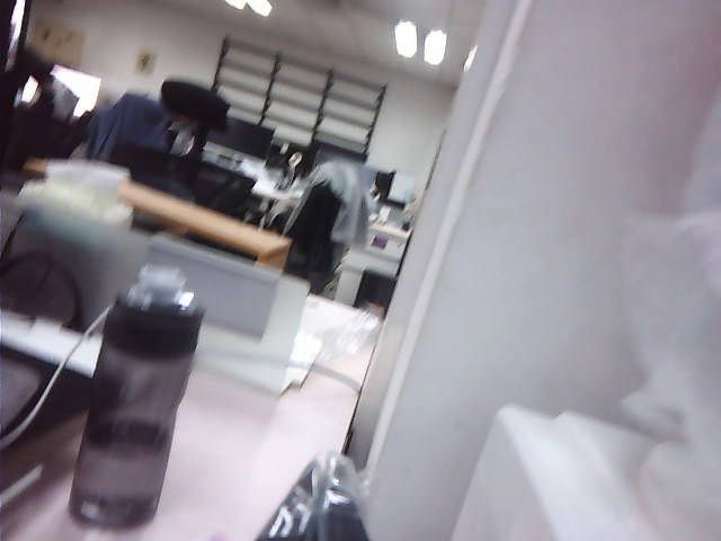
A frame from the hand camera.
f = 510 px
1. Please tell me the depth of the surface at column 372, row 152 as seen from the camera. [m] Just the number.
5.3
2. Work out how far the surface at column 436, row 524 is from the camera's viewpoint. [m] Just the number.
0.4
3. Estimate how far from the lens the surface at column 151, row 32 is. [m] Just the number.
5.2
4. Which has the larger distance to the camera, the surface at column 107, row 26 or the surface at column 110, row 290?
surface at column 107, row 26
